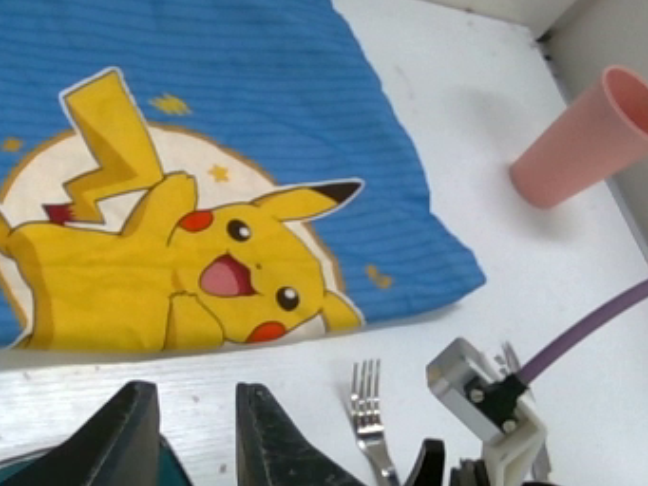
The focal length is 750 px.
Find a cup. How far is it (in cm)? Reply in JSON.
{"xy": [620, 122], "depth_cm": 63.2}
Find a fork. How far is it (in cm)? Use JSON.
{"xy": [365, 374], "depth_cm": 53.6}
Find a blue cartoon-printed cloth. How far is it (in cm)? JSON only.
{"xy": [109, 128], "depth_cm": 52.8}
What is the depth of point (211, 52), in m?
0.599
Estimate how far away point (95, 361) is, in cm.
44.7
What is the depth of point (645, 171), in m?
0.852
